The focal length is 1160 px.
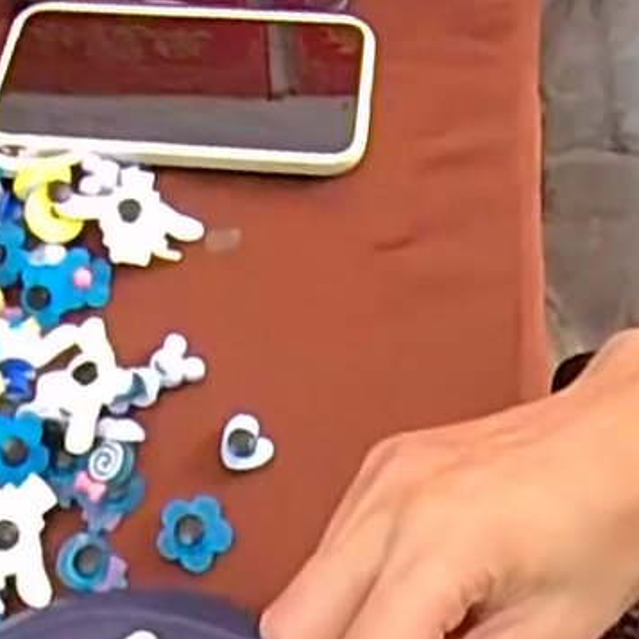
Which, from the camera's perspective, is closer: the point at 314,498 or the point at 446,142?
the point at 314,498

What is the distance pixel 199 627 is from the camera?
0.355 m

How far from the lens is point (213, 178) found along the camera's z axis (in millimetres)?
490

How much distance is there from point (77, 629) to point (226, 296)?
0.507 feet

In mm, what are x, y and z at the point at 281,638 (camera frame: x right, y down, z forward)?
(-10, 79, 302)

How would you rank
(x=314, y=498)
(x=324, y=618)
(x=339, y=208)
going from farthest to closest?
(x=339, y=208)
(x=314, y=498)
(x=324, y=618)

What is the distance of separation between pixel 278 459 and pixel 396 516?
5.17 inches

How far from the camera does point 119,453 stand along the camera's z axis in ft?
1.370

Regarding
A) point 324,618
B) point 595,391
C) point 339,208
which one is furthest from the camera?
point 339,208

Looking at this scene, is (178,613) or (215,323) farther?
(215,323)

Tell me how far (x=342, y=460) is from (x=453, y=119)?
16.6cm

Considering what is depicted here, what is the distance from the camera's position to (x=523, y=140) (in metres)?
0.496

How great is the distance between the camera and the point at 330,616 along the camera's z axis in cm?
30.0

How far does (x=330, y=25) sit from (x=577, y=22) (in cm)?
89.7

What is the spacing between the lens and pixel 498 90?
0.509 meters

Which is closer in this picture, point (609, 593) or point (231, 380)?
point (609, 593)

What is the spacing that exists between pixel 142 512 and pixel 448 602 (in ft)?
0.524

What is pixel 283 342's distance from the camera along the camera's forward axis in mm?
452

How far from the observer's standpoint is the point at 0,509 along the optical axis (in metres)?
0.404

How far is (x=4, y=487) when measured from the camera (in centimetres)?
40.7

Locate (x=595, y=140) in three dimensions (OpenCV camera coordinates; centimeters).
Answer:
(30.1, -19.7, 128.7)

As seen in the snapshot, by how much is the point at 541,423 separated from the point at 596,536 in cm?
3.3

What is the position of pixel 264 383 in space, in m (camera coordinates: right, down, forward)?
(-0.021, 0.024, 0.442)
